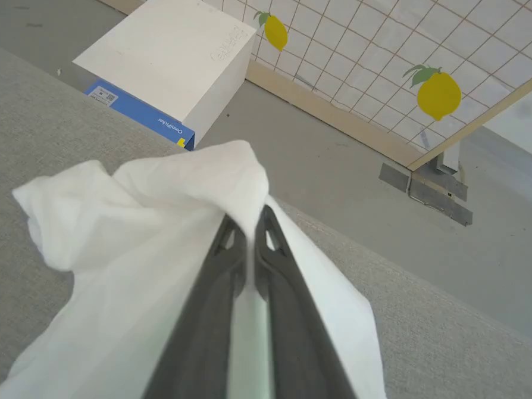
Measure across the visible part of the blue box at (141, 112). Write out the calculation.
Real size ≈ 20.2 cm
Endpoints: (91, 85), (193, 141)
Apparent size = √((193 − 91)² + (141 − 85)²) = 116 px
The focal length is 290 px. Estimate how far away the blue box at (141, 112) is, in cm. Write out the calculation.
Depth = focal length × real size ÷ apparent size = 290 × 20.2 ÷ 116 = 50.5 cm
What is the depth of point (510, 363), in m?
0.21
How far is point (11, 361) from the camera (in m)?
0.14
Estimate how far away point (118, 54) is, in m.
0.53
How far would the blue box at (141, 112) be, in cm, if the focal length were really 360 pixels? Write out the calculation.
Depth = focal length × real size ÷ apparent size = 360 × 20.2 ÷ 116 = 62.7 cm
